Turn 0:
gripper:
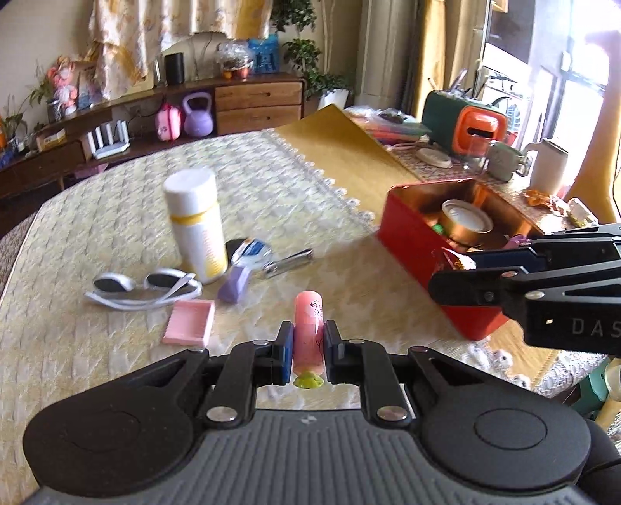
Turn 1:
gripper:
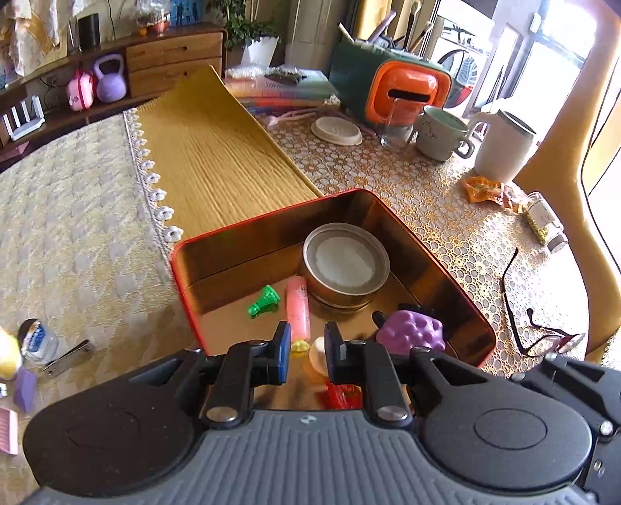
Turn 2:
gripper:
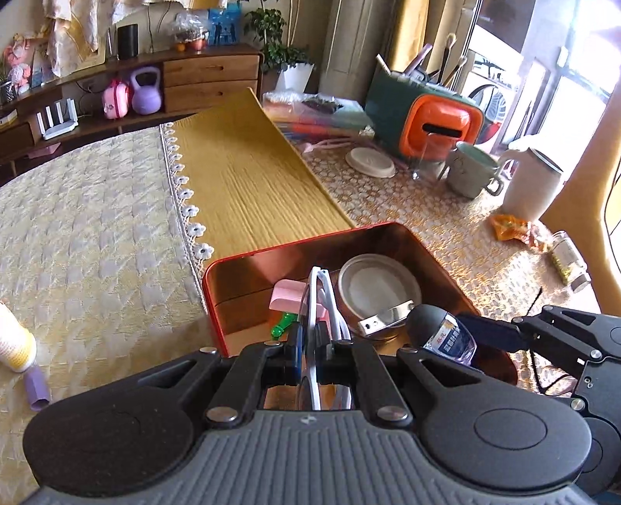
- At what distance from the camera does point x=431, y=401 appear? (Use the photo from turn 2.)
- 6.0 cm, roughly.
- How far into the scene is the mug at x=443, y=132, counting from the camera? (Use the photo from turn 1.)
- Depth: 39.7 cm.
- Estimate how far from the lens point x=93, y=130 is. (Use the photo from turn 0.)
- The camera is 127.0 cm from point x=93, y=130.
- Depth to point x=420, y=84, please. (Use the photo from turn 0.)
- Maybe 133.3 cm.
